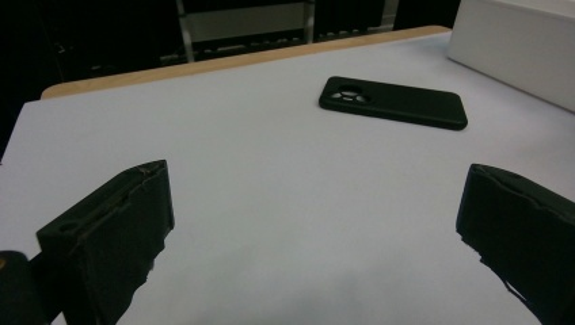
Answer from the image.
Measured from the camera, the spot at pixel (335, 289) is 18 centimeters away.
Of the spot at pixel (84, 176) and the spot at pixel (130, 190), the one sitting further away is the spot at pixel (84, 176).
Comparing how far the spot at pixel (395, 194) and the spot at pixel (351, 41) are from the camera, the farther is the spot at pixel (351, 41).
Along the camera's viewing axis, the spot at pixel (2, 197) is 23 centimeters out.
Judging by eye, the spot at pixel (282, 276) is 19 centimeters from the camera.
